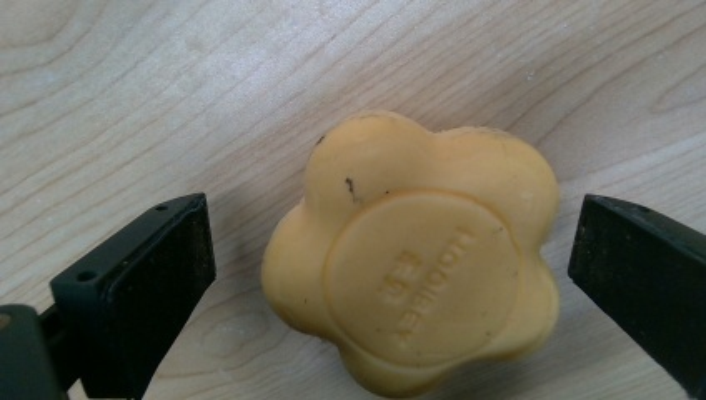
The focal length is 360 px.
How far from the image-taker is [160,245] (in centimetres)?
6.7

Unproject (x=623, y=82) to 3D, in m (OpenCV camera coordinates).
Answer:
(0.068, -0.030, 0.091)

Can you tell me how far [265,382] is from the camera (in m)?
0.120

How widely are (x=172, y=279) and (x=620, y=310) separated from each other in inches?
3.59

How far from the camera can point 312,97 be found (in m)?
0.094

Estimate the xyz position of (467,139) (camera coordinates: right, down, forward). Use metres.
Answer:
(0.022, -0.012, 0.069)

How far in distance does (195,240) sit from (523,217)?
6.7cm

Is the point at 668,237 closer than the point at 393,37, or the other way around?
the point at 668,237

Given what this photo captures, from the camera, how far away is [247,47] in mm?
91

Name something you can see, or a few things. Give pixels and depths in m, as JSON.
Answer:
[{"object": "yellow flower-shaped soap", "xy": [412, 257], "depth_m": 0.068}]

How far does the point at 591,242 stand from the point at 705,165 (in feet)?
0.158

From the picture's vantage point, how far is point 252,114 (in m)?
0.096

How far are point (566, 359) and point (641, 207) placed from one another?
0.209 ft

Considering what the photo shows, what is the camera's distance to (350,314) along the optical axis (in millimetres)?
71

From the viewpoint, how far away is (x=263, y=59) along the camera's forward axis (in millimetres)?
92

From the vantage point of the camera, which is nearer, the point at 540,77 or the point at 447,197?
the point at 447,197

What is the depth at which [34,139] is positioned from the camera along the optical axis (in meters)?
0.099

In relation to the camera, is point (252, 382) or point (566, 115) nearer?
point (566, 115)
